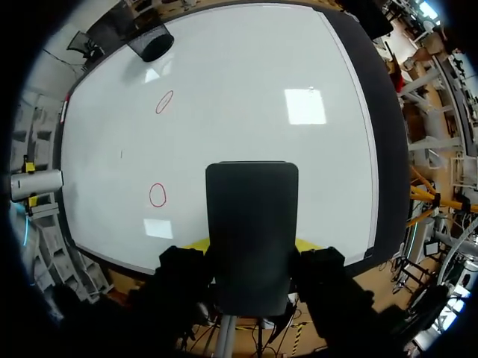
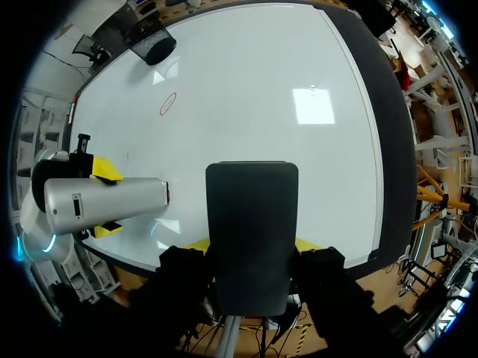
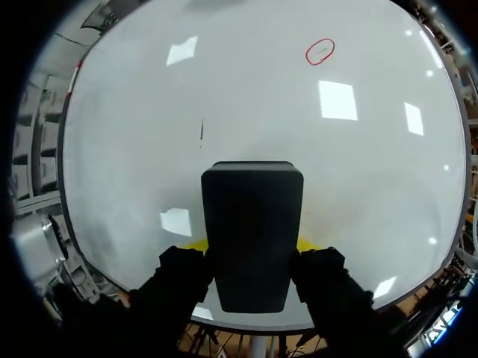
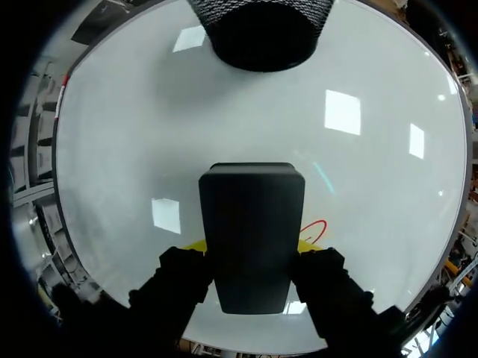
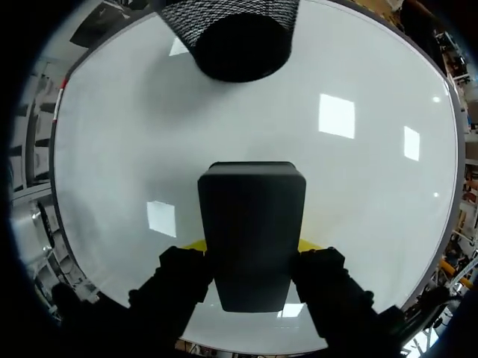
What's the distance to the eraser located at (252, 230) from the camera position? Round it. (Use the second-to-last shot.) 7 centimetres
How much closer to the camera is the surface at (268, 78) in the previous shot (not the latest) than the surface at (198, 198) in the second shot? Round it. 14 centimetres
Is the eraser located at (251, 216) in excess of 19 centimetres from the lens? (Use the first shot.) nope
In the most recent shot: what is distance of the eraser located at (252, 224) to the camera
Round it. 7 centimetres
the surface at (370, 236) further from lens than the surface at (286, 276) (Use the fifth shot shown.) yep
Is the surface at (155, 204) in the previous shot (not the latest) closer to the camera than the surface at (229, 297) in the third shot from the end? nope
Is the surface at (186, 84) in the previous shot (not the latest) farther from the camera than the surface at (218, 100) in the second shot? nope
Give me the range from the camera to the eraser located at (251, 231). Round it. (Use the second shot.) 8 centimetres
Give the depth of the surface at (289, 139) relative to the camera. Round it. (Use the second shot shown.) 21 centimetres
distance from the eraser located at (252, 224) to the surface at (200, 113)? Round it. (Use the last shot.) 9 centimetres
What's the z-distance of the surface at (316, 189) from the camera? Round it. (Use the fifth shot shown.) 11 centimetres
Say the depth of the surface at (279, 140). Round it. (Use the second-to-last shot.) 10 centimetres
